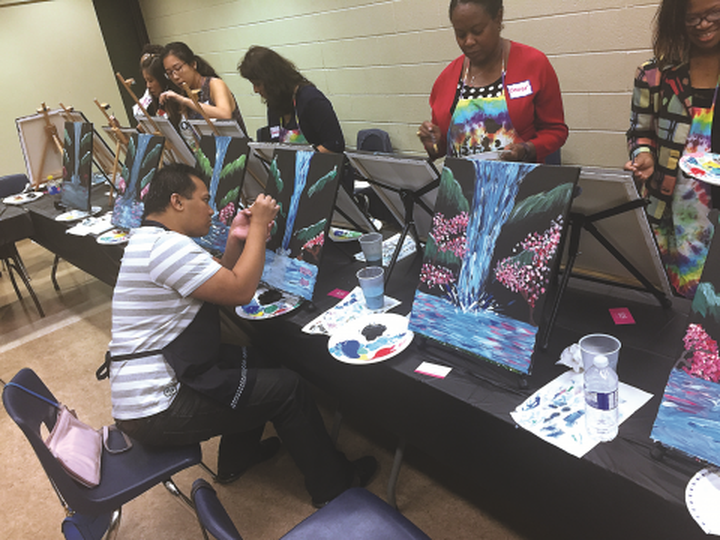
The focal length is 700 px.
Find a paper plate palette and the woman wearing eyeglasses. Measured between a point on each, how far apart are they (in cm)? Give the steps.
Paper plate palette: pixel (371, 339), depth: about 195.7 cm
Woman wearing eyeglasses: pixel (200, 81), depth: about 344.0 cm
Difference in the image plane: about 138.0 cm
Depth difference = 344.0 - 195.7 = 148.3 cm
Total distance = sqrt(difference in the image plane^2 + depth difference^2) = sqrt(138.0^2 + 148.3^2) = 202.6 cm
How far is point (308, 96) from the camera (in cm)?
292.6
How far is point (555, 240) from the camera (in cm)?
165.5
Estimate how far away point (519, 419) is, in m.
1.614
